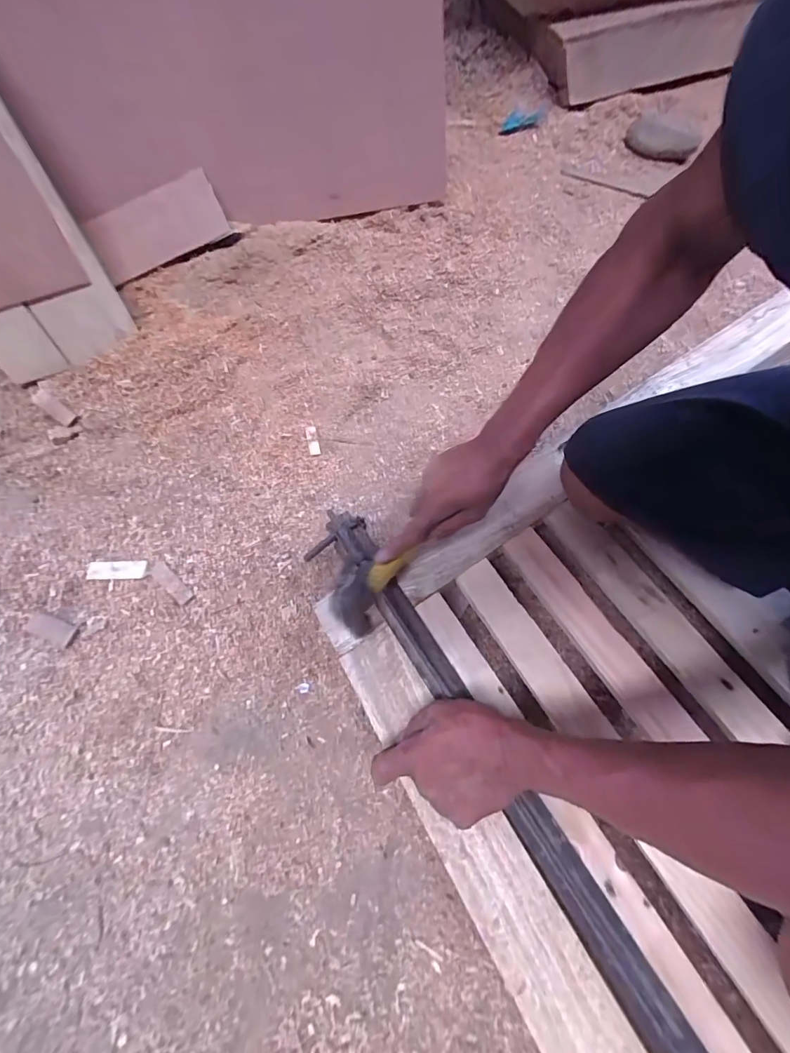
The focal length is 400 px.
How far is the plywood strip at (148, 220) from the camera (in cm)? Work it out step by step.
Opposite edges: (98, 257), (217, 199)
Actual size ≈ 21.3 cm
Size in the image = sqrt((217 - 98)^2 + (257 - 199)^2) = 132 px
Distance = focal length * actual size / size in the image = 400 * 21.3 / 132 = 64.5 cm
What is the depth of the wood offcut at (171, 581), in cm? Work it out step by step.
Opposite edges: (152, 564), (189, 601)
Actual size ≈ 7.9 cm
Size in the image = sqrt((189 - 152)^2 + (601 - 564)^2) = 52 px
Distance = focal length * actual size / size in the image = 400 * 7.9 / 52 = 60.8 cm
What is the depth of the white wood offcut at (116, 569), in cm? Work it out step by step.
Opposite edges: (86, 571), (146, 570)
Actual size ≈ 9.2 cm
Size in the image = sqrt((146 - 86)^2 + (571 - 570)^2) = 60 px
Distance = focal length * actual size / size in the image = 400 * 9.2 / 60 = 61.3 cm
